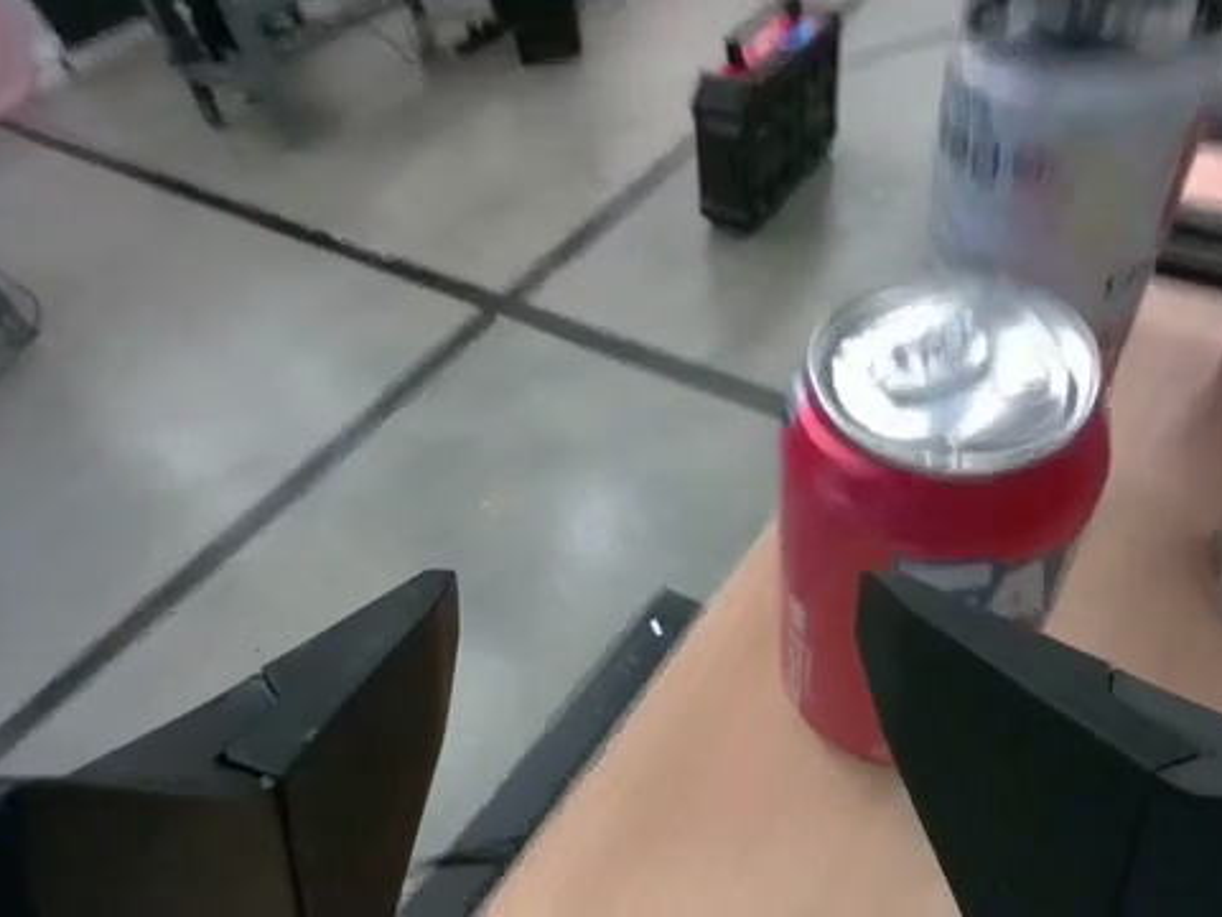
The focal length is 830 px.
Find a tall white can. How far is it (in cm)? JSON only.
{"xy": [1085, 77], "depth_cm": 17.0}
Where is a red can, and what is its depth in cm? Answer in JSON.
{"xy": [945, 429], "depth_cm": 15.0}
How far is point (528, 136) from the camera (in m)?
2.871
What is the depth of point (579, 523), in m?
1.639
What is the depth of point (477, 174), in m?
2.733
